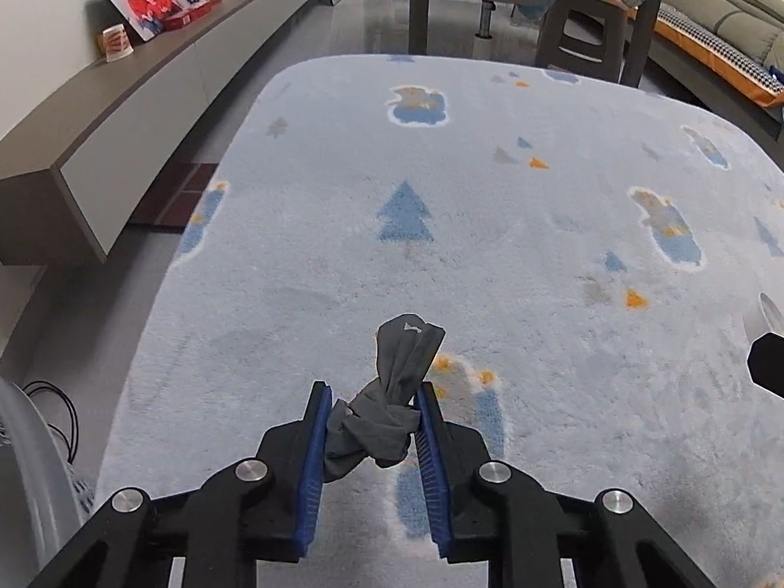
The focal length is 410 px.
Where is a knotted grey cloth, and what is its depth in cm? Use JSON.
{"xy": [377, 423], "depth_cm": 10.6}
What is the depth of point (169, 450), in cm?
15.4
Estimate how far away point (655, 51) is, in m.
1.529
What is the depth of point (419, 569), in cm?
12.7
